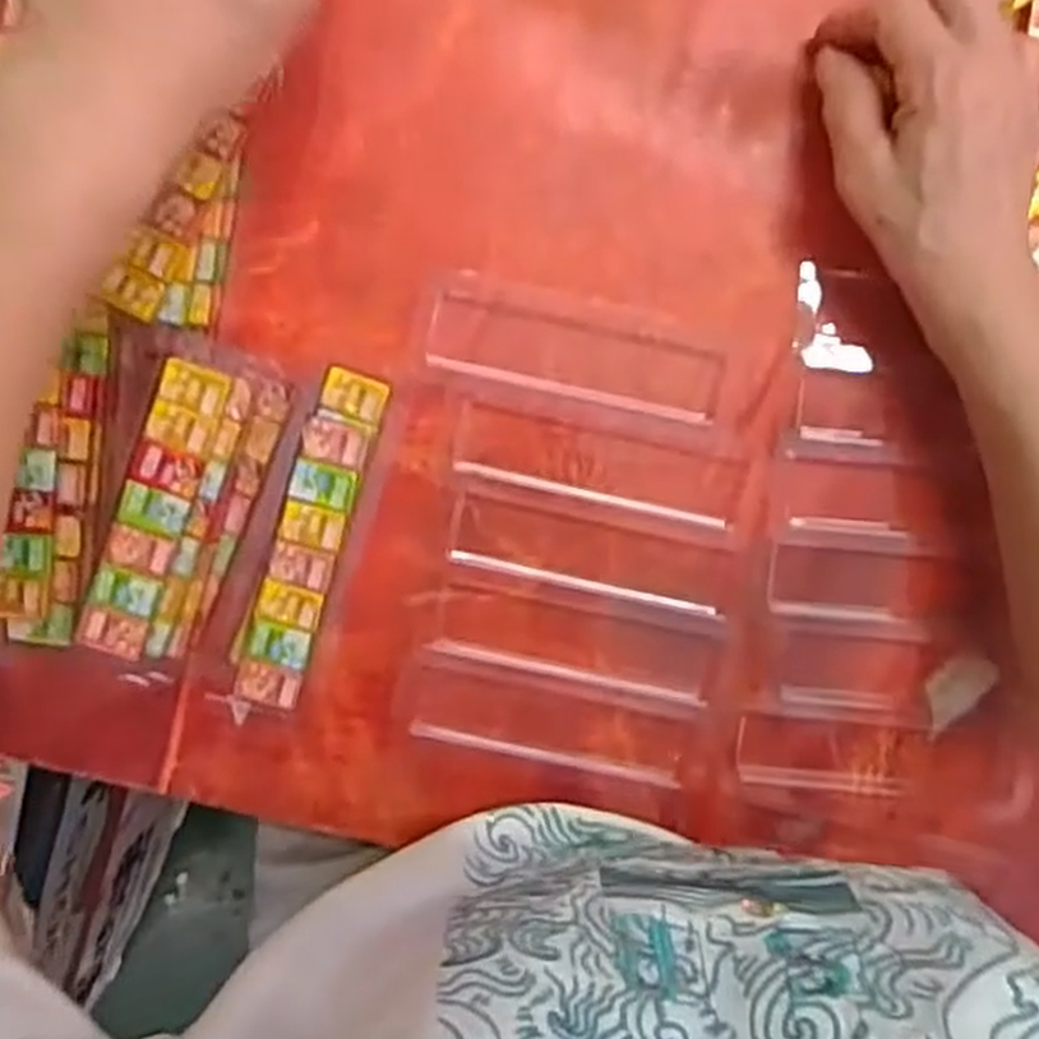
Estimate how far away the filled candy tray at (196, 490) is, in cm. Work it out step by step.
Edge pixels: (231, 371), (132, 660)
Actual size ≈ 12.5 cm
Size in pixels = sqrt((231 - 132)^2 + (660 - 371)^2) = 305 px
Focal length ≈ 1020 px
Depth = focal length * actual size / size in pixels = 1020 * 12.5 / 305 = 41.8 cm
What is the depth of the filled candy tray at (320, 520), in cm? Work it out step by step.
Edge pixels: (349, 369), (242, 714)
Actual size ≈ 15.0 cm
Size in pixels = sqrt((349 - 242)^2 + (714 - 369)^2) = 361 px
Depth = focal length * actual size / size in pixels = 1020 * 15.0 / 361 = 42.4 cm
